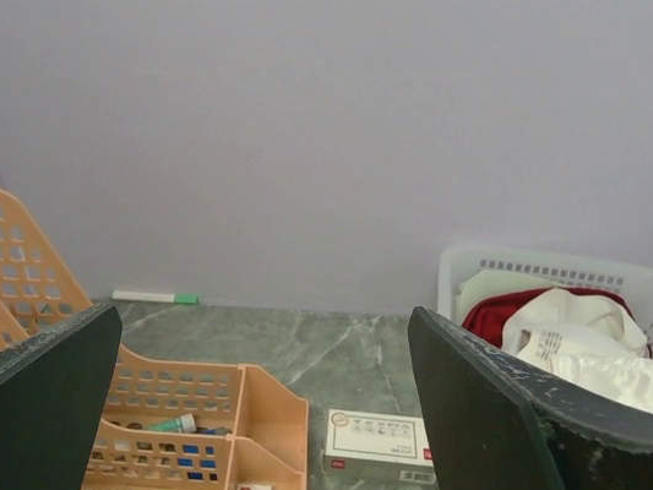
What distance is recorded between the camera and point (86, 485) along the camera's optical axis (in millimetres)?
475

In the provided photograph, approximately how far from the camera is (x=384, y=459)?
0.487 m

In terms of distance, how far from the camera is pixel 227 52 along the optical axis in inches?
21.25

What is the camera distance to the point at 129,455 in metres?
0.450

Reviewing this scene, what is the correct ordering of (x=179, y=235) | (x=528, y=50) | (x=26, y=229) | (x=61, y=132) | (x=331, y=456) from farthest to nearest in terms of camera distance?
(x=179, y=235) > (x=61, y=132) > (x=528, y=50) > (x=331, y=456) > (x=26, y=229)

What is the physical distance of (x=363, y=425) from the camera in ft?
1.698

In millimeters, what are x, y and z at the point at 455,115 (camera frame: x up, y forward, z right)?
(136, 572, 134)

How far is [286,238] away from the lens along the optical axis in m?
0.659

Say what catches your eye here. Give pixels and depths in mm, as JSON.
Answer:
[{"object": "small white box", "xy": [380, 444], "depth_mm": 501}, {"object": "bra", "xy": [624, 357], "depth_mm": 524}]

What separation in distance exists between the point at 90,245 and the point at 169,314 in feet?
0.454

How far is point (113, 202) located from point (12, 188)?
12.9 cm

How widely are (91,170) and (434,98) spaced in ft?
1.321

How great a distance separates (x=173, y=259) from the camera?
68.1cm

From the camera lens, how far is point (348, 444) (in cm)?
49.9

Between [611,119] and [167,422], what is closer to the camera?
[167,422]

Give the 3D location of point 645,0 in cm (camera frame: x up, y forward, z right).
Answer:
(22.3, 50.9, 29.0)

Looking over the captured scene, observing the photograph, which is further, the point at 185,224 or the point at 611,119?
the point at 185,224

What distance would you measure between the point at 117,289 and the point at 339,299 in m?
0.308
